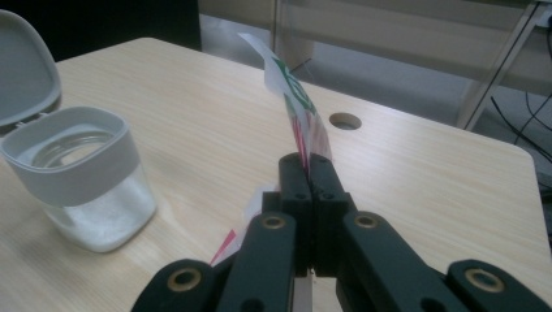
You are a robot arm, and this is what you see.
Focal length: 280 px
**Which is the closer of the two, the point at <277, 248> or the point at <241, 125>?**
point at <277, 248>

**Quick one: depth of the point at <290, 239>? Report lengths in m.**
0.064

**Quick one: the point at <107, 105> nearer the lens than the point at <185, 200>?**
Nope

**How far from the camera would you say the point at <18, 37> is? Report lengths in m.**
0.208

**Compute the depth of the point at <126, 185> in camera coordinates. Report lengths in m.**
0.231

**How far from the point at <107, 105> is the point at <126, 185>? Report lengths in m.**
0.266

